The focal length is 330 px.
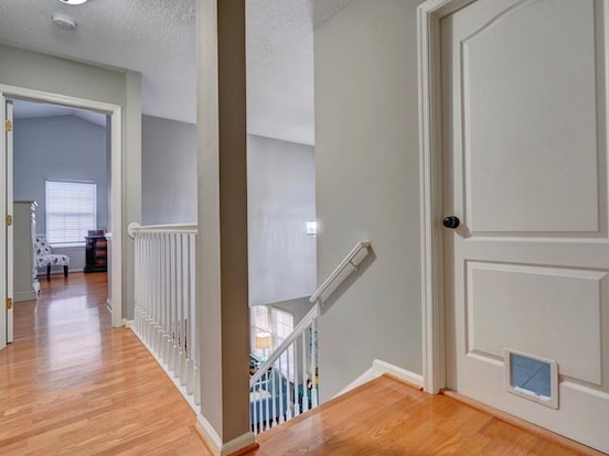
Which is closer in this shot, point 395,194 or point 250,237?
point 395,194

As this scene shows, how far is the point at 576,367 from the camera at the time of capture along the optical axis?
130 cm

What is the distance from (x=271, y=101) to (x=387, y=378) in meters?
3.35

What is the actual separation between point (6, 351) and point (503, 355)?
3330 mm

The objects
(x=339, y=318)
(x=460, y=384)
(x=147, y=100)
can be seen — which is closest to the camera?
(x=460, y=384)

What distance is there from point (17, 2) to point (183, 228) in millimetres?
1952

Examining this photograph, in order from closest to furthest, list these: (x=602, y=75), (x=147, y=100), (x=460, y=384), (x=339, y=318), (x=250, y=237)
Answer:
(x=602, y=75) → (x=460, y=384) → (x=339, y=318) → (x=147, y=100) → (x=250, y=237)

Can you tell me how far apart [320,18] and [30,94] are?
243cm

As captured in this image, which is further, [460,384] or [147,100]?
[147,100]

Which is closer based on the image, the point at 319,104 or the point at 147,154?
the point at 319,104

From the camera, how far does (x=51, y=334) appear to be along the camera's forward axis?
2.92 m

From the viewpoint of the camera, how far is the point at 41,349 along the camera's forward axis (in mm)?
2559

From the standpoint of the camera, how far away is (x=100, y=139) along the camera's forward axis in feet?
25.9

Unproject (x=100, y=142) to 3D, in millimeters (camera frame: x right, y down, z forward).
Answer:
(-4778, -2011, 7906)

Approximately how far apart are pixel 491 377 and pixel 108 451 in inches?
67.4

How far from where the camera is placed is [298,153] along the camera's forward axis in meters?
6.25

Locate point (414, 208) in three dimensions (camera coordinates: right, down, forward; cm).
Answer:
(61, -11, 182)

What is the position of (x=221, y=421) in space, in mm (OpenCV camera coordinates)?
(-318, 741, 1274)

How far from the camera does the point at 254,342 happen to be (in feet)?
21.3

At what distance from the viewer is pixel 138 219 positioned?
10.4 feet

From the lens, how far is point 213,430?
4.39 feet

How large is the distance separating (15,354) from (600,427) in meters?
3.48

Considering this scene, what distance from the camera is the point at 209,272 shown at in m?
1.35
